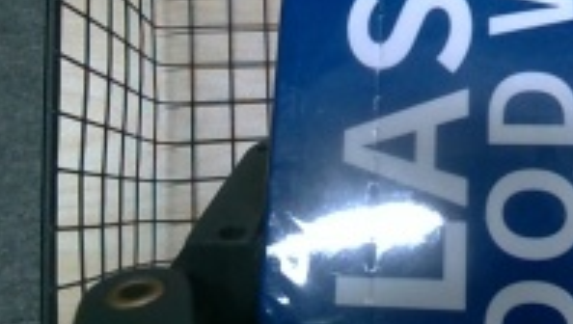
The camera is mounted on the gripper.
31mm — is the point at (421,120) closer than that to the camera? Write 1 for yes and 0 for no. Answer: 0
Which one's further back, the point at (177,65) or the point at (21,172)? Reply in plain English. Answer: Depth comparison of the point at (177,65) and the point at (21,172): the farther is the point at (21,172).
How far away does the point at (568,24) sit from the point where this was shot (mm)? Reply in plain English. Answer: From the viewpoint of this photo, the point at (568,24) is 72mm away.
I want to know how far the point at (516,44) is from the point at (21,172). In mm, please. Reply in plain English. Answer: The estimated distance from the point at (21,172) to the point at (516,44) is 1000mm.
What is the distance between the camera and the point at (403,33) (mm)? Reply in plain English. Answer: Relative to the camera, the point at (403,33) sits at a depth of 76mm.
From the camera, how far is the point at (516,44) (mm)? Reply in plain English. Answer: Judging by eye, the point at (516,44) is 73mm from the camera.
